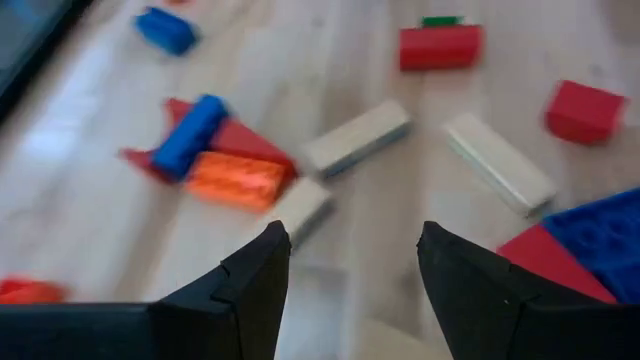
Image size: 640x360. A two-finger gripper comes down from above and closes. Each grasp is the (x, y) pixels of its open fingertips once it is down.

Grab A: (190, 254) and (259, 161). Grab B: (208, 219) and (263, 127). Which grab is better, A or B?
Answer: B

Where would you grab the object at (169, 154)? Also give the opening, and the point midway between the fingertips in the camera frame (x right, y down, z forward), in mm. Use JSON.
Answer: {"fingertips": [[200, 216], [265, 130]], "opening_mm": 81, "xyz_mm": [-66, -8, 241]}

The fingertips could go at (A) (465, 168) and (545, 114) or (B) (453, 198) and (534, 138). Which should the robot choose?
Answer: B

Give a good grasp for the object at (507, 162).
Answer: [[465, 183], [520, 147]]

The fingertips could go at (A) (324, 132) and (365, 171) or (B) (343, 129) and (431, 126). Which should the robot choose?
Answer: A

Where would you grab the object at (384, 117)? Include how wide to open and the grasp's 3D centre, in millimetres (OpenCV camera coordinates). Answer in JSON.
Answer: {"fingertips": [[342, 122], [376, 166]], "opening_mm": 48, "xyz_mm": [26, -29, 238]}

